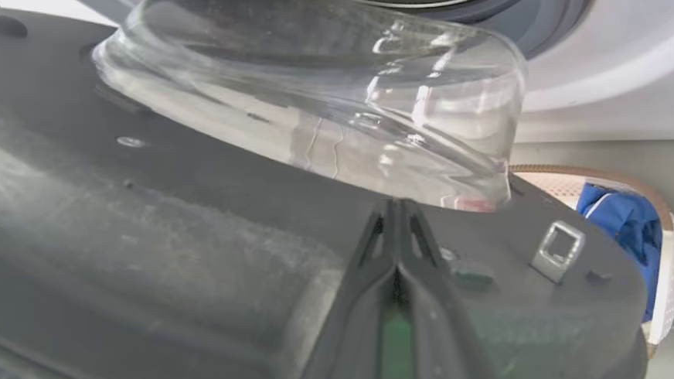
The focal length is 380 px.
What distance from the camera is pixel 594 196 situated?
18.21 inches

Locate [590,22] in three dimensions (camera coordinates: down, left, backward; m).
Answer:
(-0.115, -0.173, -0.241)

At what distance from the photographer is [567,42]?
0.271 metres

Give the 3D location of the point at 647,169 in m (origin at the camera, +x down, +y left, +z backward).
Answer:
(-0.029, -0.442, -0.490)

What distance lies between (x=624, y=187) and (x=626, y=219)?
0.041 metres

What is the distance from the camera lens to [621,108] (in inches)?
13.68

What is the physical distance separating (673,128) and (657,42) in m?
0.213

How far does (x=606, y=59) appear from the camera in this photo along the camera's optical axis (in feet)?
0.918

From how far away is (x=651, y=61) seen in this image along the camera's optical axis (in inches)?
10.08

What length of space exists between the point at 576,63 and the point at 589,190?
0.240 meters

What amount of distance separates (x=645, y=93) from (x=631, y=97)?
1.3 cm

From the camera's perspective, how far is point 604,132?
441 mm

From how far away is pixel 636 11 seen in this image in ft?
0.699

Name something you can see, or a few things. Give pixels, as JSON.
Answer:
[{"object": "clear glass bowl", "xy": [316, 99]}, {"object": "metal latch hook", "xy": [558, 250]}]

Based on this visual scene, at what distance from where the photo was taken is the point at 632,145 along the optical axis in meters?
0.507
